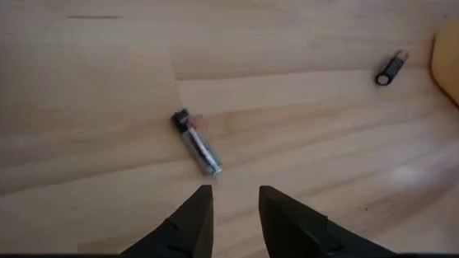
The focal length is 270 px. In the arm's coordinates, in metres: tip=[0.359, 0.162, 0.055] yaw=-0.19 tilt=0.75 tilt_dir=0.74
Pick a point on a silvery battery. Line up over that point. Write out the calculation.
Silvery battery: pixel (194, 143)
Where the gripper would land: (185, 201)
Gap right in the picture ≈ 0.004 m
Gap up in the picture ≈ 0.035 m
Picture right, in the arm's axes = (cos(yaw), sin(yaw)) = (cos(-0.19), sin(-0.19)) = (0.982, -0.189)
Picture up, in the arm's axes = (-sin(yaw), cos(yaw)) = (0.189, 0.982)
Move = gap right × picture right + gap up × picture up = 0.004 × (0.982, -0.189) + 0.035 × (0.189, 0.982) = (0.011, 0.034) m
New position = tip + move = (0.359, 0.162) + (0.011, 0.034) = (0.370, 0.196) m
Distance to move = √(0.011² + 0.034²) = 0.036 m
Lined up to begin with (within 0.02 m)? 0.036 ≥ 0.02, so no
